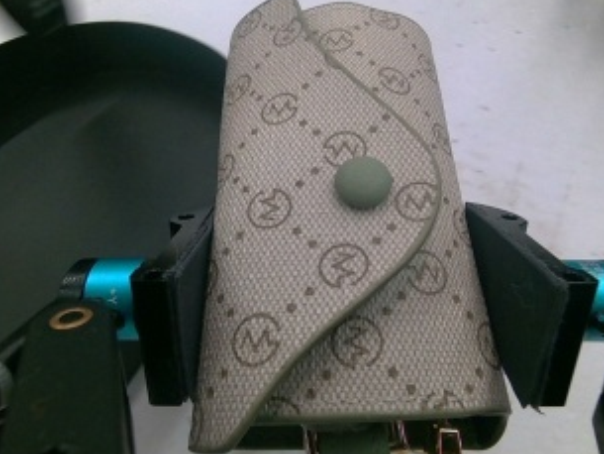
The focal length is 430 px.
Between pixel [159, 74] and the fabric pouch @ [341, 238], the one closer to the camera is the fabric pouch @ [341, 238].
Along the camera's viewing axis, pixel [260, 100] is 8.6 cm out.
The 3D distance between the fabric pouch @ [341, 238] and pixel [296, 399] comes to 2.6 cm.
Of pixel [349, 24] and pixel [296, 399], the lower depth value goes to pixel [296, 399].
